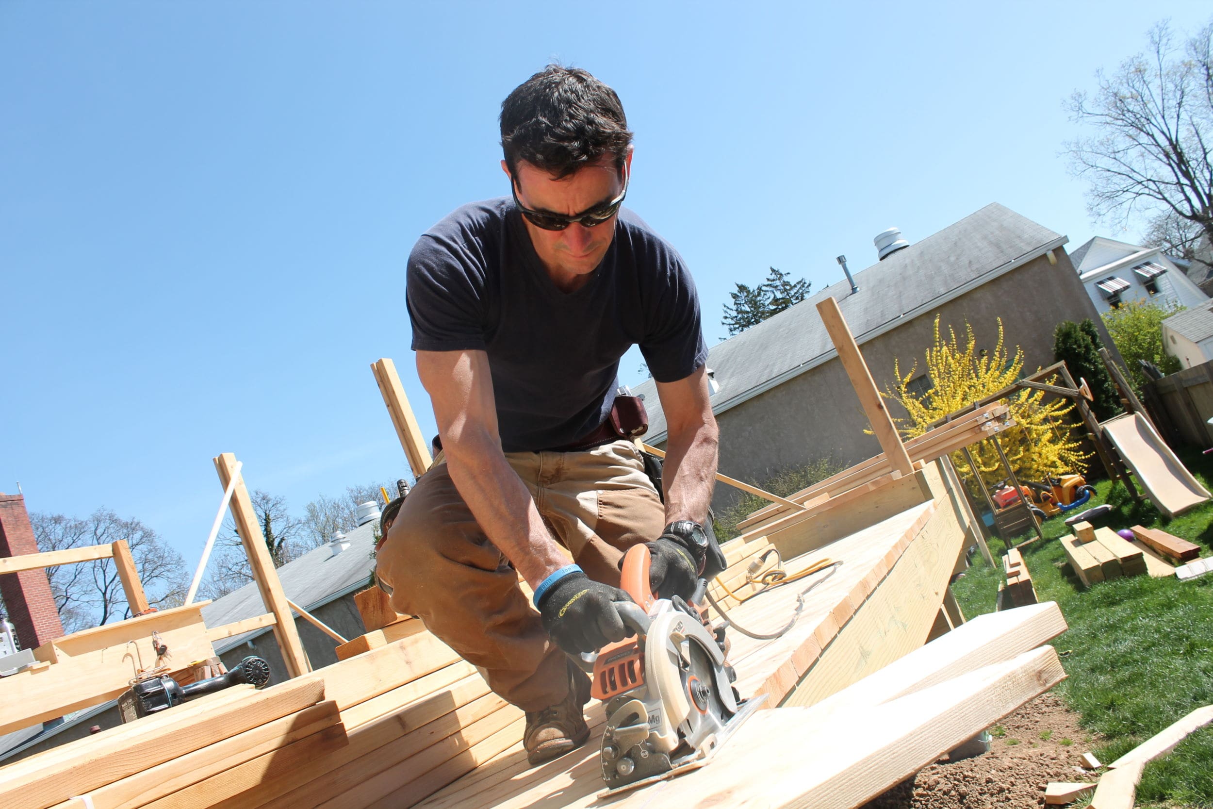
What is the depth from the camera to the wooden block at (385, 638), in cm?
332.0
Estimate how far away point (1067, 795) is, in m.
2.652
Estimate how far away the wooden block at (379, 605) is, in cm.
372.5
